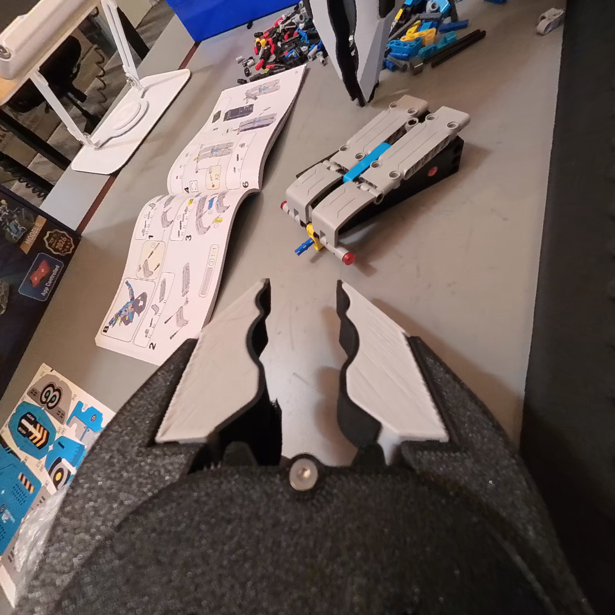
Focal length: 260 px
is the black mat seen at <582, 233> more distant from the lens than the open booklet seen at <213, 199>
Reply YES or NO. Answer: NO
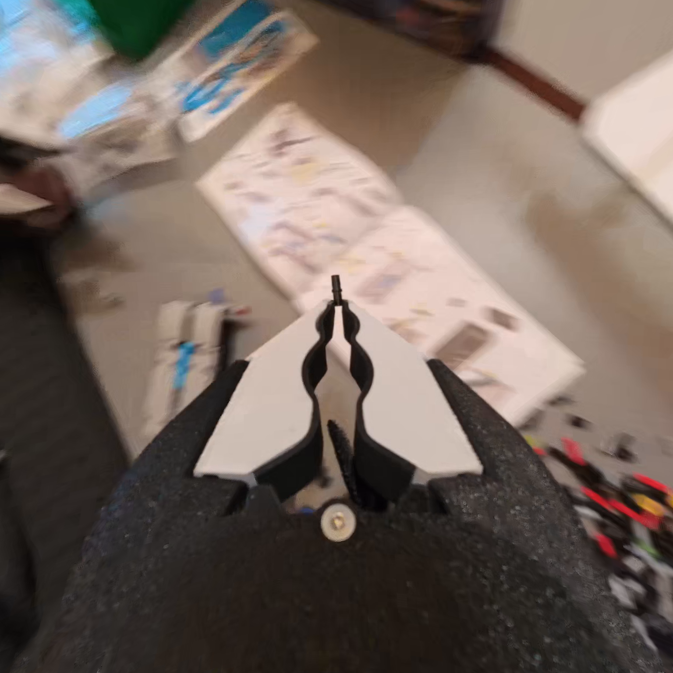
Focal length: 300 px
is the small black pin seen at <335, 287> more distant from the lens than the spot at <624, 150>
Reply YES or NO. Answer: NO
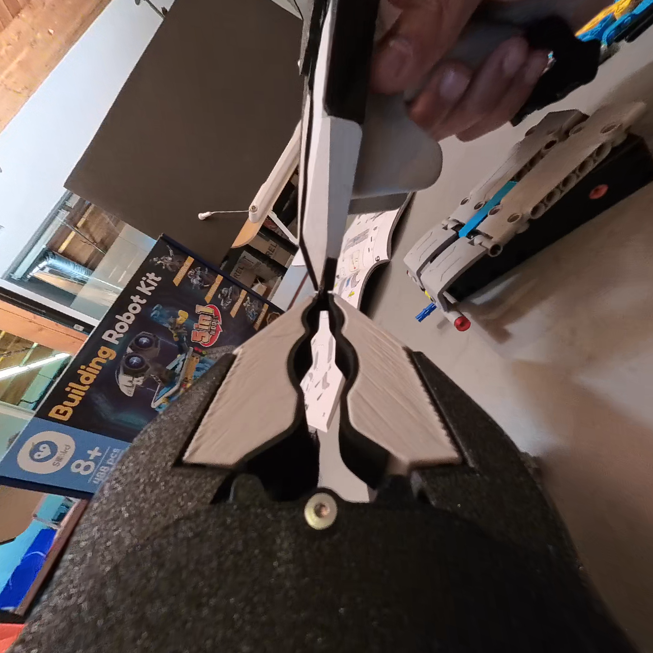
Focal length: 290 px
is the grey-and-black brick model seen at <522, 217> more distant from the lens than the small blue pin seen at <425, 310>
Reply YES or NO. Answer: NO
